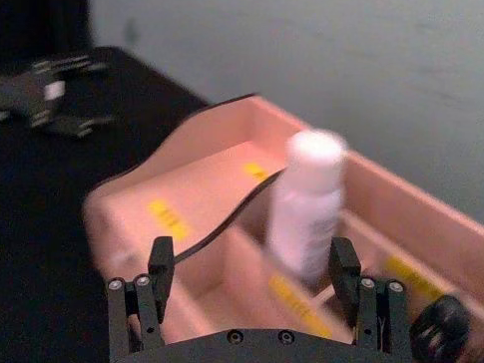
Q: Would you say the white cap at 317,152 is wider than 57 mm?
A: No.
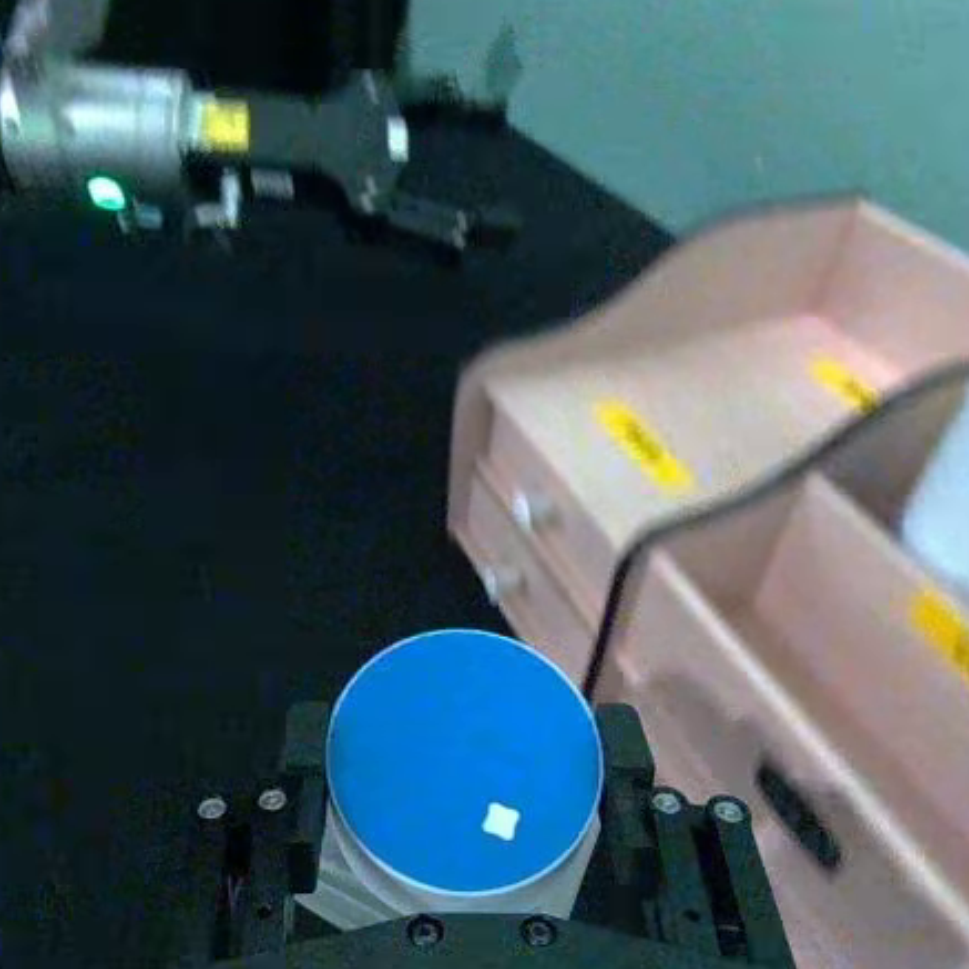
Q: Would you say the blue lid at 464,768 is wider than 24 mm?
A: Yes.
